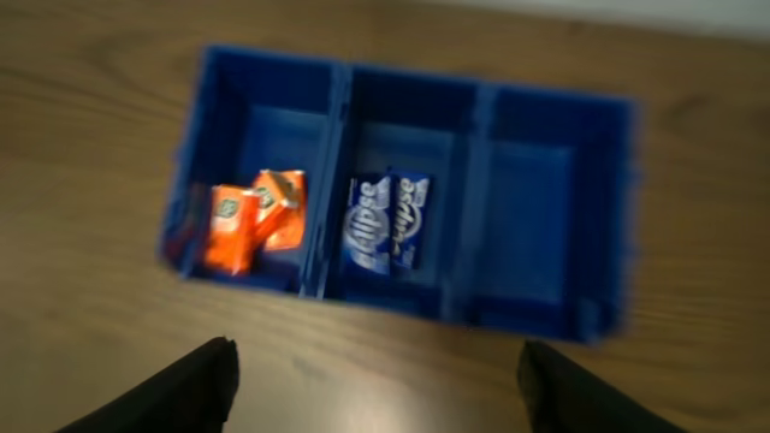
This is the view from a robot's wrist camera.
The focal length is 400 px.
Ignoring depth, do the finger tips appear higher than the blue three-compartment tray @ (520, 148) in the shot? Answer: No.
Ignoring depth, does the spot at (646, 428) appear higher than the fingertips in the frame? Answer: No.
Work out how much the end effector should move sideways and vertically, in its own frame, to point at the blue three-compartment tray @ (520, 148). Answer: Right: 113 mm / down: 32 mm.
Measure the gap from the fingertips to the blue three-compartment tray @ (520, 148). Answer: Roughly 280 mm.
